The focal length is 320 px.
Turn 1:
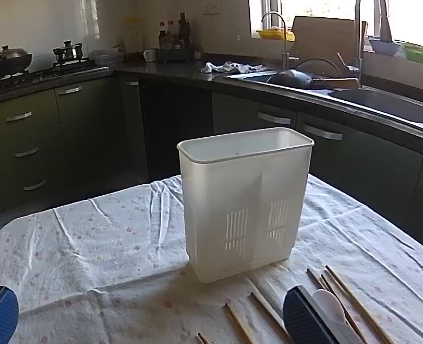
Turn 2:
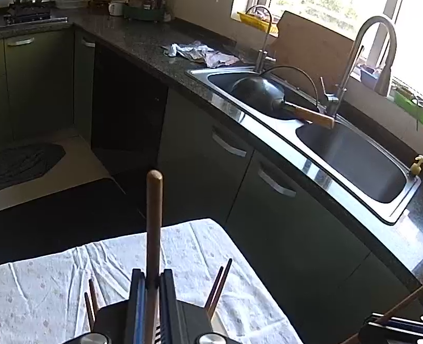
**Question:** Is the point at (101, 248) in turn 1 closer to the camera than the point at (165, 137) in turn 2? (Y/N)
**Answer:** Y

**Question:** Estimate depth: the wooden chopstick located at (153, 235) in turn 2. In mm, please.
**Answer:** Roughly 126 mm

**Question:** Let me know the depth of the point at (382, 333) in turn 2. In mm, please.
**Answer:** Roughly 181 mm

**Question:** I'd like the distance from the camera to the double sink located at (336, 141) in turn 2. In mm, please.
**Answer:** Roughly 1106 mm

